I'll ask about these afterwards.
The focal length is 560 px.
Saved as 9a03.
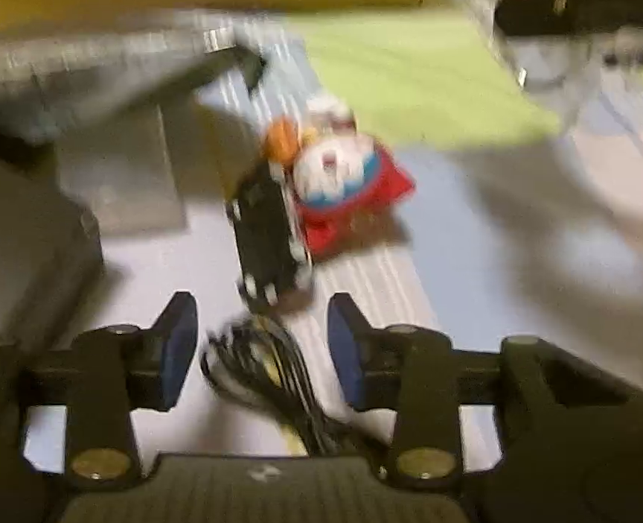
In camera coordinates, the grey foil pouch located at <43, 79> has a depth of 16.9 cm.
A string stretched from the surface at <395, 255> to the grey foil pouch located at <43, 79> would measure 16.5 cm.
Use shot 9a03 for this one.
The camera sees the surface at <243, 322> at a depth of 21.5 cm.
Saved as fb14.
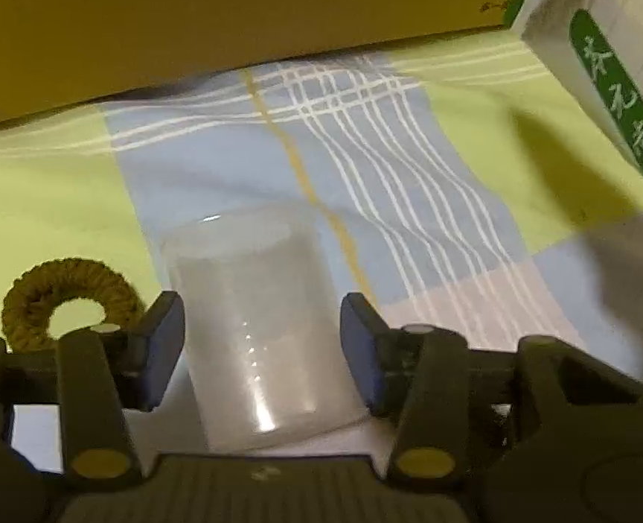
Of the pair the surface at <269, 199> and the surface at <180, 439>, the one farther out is the surface at <269, 199>.
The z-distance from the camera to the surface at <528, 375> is 8.7 cm.
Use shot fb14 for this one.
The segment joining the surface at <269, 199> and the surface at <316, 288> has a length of 4.1 cm.
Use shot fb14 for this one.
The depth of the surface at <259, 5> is 20.3 cm.
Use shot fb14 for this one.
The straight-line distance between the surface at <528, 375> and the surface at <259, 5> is 17.8 cm.
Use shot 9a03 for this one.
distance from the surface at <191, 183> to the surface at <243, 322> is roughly 7.4 cm
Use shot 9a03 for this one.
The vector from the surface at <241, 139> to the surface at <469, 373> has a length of 20.0 cm.
